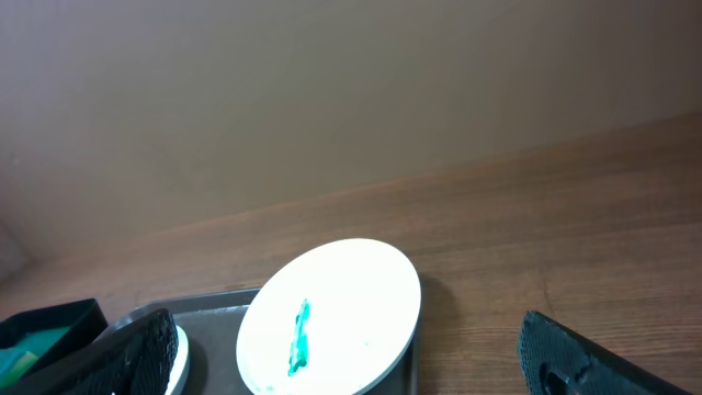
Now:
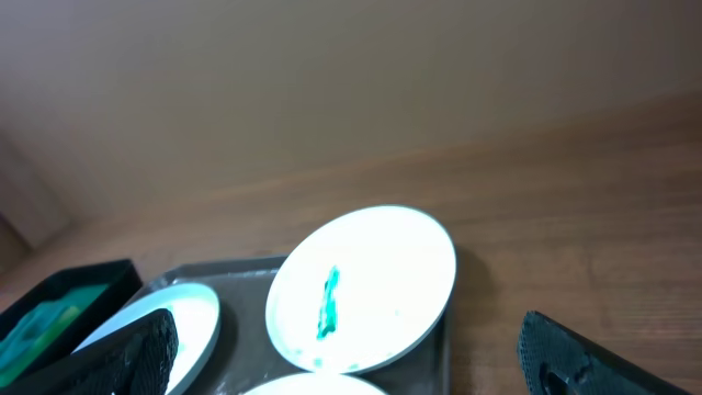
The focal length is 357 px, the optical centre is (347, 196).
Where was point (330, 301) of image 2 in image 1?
[301, 335]
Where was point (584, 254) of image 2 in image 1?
[539, 278]
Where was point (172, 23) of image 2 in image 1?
[144, 61]
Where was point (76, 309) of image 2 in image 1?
[32, 356]
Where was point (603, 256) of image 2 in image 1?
[557, 280]
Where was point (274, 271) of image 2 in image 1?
[246, 306]
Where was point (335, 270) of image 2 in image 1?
[306, 303]
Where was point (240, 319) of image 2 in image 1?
[210, 358]
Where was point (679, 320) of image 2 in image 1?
[622, 338]
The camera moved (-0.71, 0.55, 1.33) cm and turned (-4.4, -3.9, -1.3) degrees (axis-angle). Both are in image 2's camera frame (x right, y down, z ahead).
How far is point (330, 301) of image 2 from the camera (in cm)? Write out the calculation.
Match in image 1: (301, 335)
Lens distortion: small
Without the rotation = (301, 335) rotated by (4.4, 3.9, 1.3) degrees = (324, 303)
Shift in x = 324 - 330 = -6 px, too small to triangulate
Depth ≈ 34.5 cm
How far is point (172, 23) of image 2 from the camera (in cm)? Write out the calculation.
Match in image 1: (144, 61)
Lens distortion: small
Without the rotation = (144, 61) rotated by (4.4, 3.9, 1.3) degrees = (172, 30)
Shift in y = 30 - 23 = 7 px, too small to triangulate
Depth ≈ 57.7 cm
